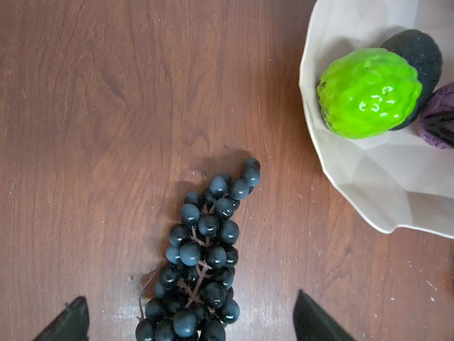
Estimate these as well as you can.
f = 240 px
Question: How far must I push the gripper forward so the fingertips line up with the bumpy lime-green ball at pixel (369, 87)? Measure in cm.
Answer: 16.0 centimetres.

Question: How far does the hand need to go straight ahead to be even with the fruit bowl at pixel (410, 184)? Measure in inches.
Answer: 5.7 inches.

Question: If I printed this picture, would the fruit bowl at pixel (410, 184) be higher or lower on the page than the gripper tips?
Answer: Higher.

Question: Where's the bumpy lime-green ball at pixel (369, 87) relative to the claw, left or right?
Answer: Right.

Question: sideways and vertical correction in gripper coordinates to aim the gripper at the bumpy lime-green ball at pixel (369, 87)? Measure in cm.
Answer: 16.0 centimetres to the right, 5.1 centimetres up.

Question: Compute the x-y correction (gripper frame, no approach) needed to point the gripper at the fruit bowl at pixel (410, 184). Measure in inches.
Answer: 8.6 inches to the right, 1.4 inches down.

